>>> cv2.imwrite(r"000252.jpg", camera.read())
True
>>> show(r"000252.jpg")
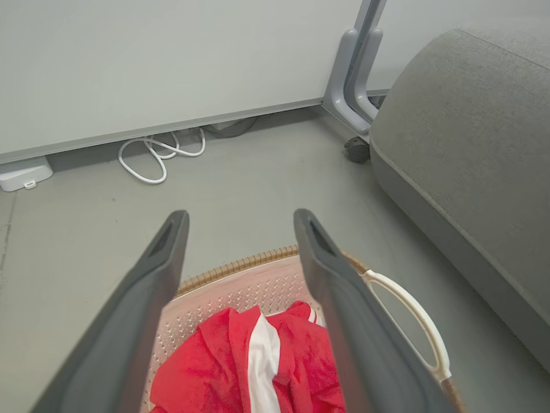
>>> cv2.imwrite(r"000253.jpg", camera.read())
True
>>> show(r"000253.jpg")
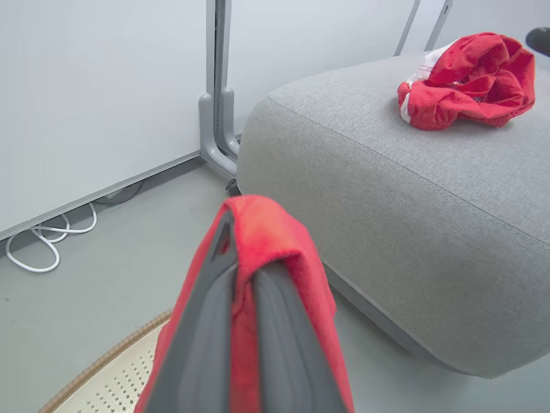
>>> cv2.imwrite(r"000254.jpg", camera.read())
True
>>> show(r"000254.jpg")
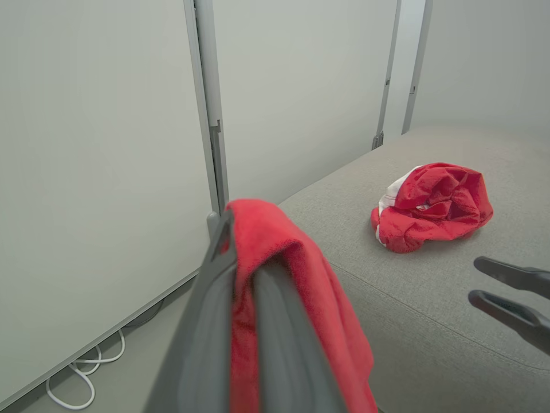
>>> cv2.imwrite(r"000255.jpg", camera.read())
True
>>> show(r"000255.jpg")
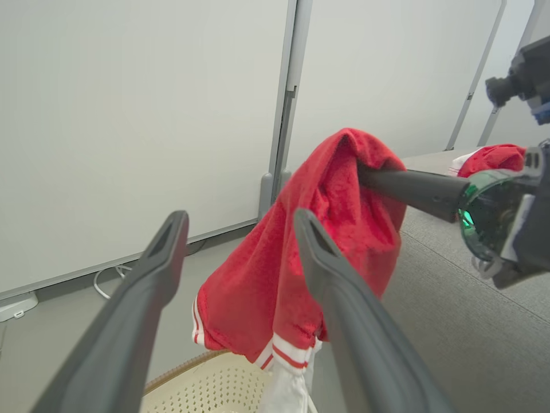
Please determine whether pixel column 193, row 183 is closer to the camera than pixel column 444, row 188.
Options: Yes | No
No

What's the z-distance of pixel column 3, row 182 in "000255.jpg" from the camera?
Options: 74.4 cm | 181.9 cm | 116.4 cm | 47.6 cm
47.6 cm

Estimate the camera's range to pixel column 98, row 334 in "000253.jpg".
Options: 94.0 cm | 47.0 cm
47.0 cm

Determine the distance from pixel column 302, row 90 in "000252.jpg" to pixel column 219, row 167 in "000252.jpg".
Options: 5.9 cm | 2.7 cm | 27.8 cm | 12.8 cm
27.8 cm

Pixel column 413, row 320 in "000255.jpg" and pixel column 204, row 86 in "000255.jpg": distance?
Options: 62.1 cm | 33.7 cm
62.1 cm

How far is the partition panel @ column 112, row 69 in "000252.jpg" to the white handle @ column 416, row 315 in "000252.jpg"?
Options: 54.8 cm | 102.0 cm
54.8 cm

